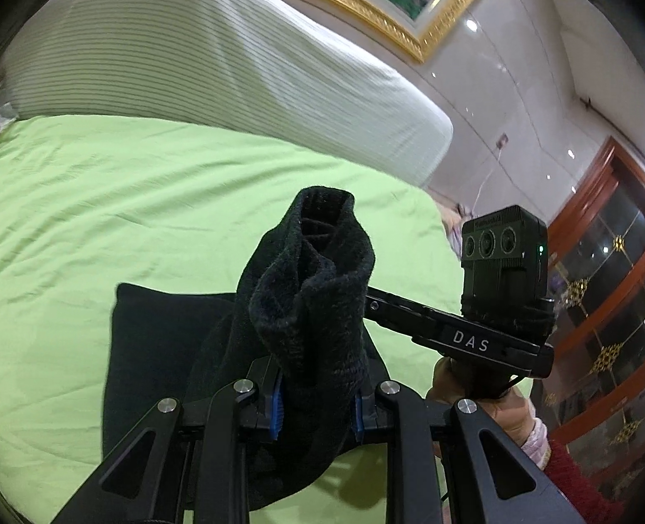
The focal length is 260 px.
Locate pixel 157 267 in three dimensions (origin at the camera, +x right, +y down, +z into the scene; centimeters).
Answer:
(-17.9, 0.5, 23.6)

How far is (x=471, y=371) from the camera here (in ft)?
0.462

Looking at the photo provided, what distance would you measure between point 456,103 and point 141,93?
1.194 m

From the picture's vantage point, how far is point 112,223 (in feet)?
0.761

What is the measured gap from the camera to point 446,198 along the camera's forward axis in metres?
1.334

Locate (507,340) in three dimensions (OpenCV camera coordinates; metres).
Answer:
(0.101, 0.042, 0.109)

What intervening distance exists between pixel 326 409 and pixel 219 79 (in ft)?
1.837

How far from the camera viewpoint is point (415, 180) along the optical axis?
0.859m

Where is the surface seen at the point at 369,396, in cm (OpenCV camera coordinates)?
(1.6, 4.6, 7.9)

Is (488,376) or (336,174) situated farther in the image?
(336,174)

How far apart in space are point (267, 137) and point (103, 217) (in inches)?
15.89

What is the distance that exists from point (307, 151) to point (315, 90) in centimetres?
15.8

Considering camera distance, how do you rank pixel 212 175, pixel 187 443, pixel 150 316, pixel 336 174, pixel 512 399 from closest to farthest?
1. pixel 187 443
2. pixel 512 399
3. pixel 150 316
4. pixel 212 175
5. pixel 336 174

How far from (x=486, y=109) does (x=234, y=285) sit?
4.640 ft

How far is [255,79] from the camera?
1.395 feet

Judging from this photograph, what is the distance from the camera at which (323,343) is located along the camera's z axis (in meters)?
0.080

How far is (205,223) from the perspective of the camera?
0.300m

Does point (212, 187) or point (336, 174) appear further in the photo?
point (336, 174)

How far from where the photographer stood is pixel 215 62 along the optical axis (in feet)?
1.169

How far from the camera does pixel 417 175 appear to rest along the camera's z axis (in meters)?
0.848

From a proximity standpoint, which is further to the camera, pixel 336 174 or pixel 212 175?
pixel 336 174

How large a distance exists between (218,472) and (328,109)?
0.675m

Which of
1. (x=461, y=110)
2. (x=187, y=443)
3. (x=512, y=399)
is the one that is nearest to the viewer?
(x=187, y=443)
